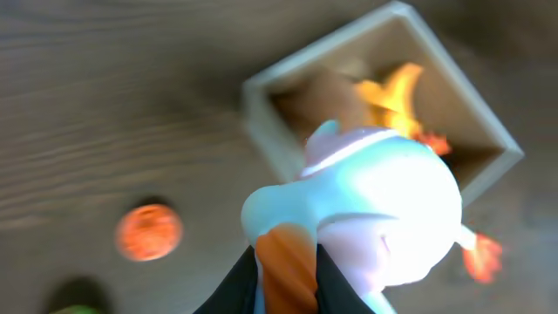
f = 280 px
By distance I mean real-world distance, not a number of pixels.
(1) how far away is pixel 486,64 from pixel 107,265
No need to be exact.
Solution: 22 inches.
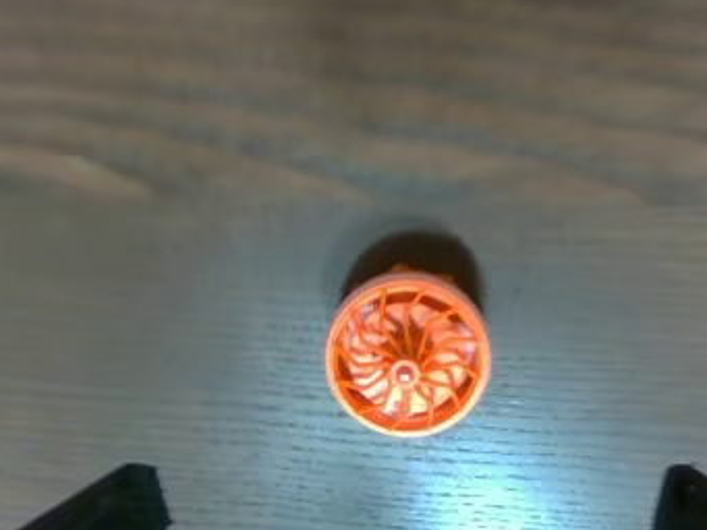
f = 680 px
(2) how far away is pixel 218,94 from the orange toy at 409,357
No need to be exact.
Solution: 4 inches.
